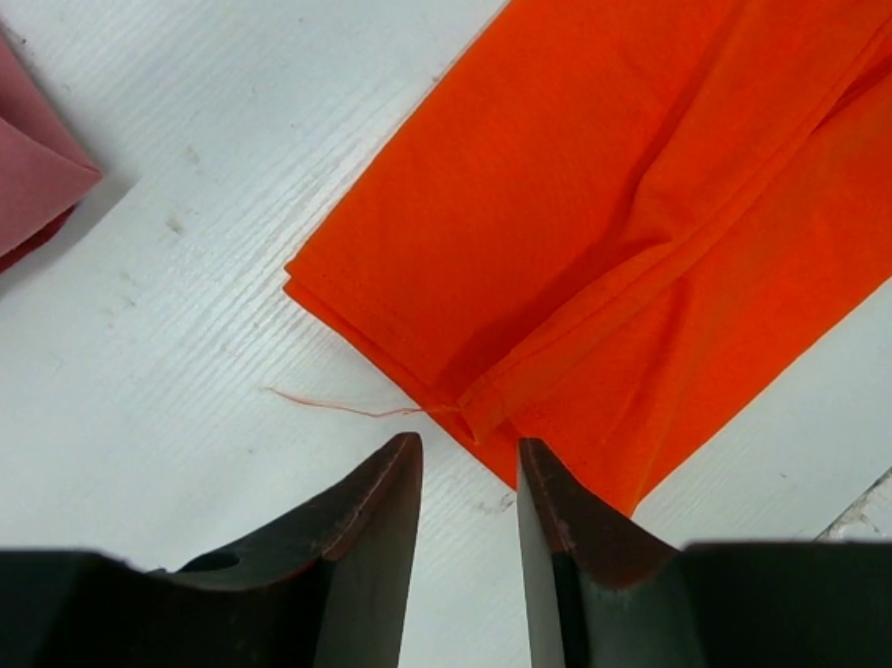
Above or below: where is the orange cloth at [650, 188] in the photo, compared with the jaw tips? above
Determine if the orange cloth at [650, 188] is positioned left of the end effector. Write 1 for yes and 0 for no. 0
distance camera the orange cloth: 0.260 metres
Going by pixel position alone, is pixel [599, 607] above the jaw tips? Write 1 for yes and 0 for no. 0
